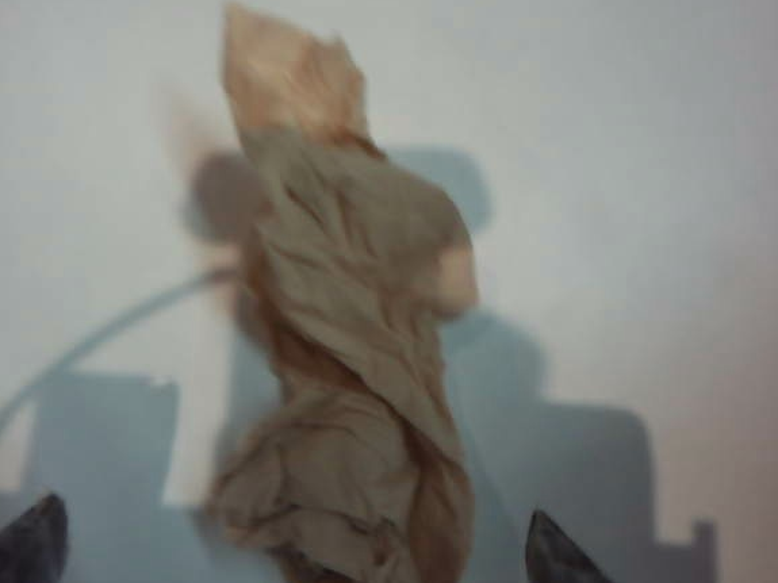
Compared with the fingertips, the wad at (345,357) sits off to the side by 0.6 cm right.
Projected onto the approach axis, the distance from the fingertips to the wad comes to 4.9 cm.
